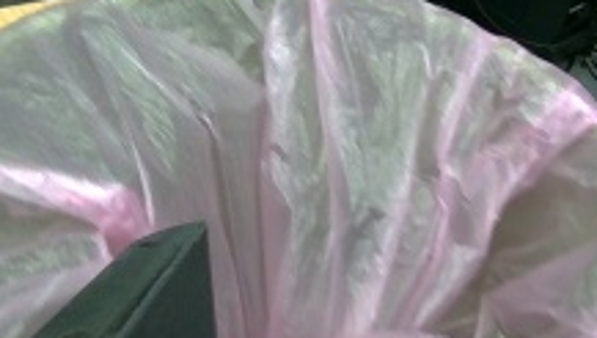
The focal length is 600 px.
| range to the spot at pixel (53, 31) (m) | 0.190 |
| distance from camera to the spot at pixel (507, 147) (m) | 0.197 |
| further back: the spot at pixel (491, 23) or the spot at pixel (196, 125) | spot at pixel (491, 23) |
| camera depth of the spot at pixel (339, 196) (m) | 0.191 |
